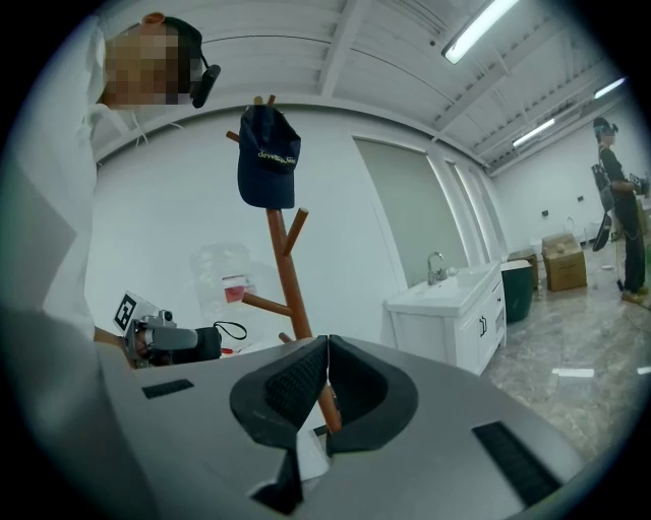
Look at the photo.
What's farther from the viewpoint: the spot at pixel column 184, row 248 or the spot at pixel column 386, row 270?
That's the spot at pixel column 386, row 270.
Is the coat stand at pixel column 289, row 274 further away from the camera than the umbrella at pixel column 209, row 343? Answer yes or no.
yes
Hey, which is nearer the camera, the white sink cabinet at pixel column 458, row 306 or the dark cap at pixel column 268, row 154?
The dark cap.
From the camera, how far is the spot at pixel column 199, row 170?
83.3 centimetres from the camera.
